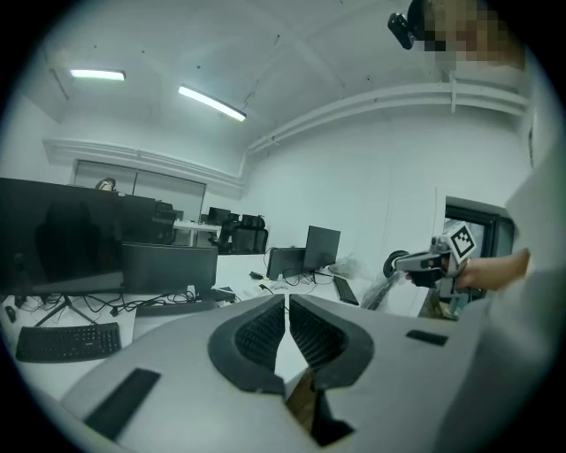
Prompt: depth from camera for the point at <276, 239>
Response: Roughly 2.57 meters

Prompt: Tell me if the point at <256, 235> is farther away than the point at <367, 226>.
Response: Yes

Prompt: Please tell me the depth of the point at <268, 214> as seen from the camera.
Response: Roughly 2.83 meters

